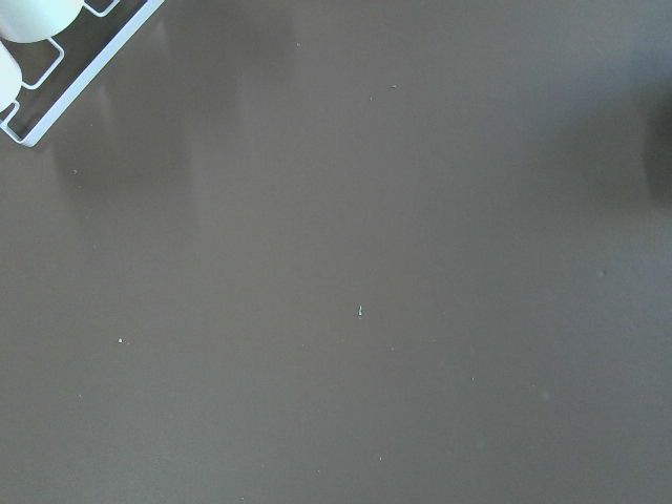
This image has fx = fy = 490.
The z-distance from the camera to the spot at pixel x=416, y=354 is 16.0 inches.
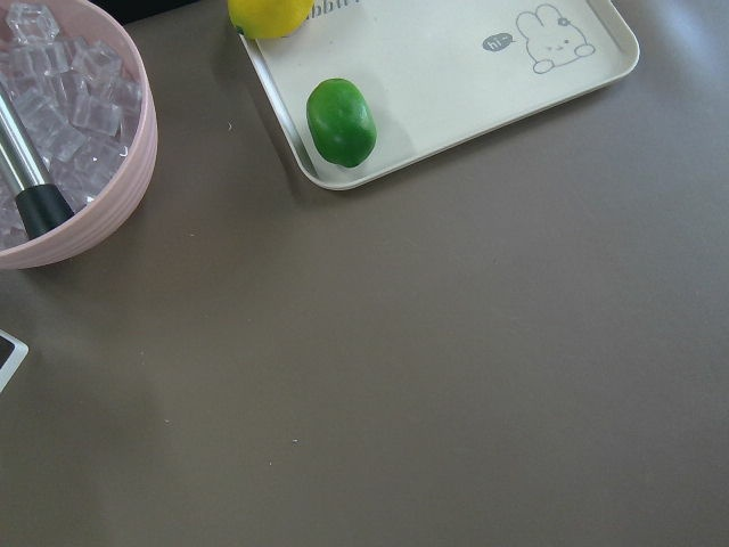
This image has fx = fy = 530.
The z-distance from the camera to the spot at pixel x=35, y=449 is 14.2 inches.
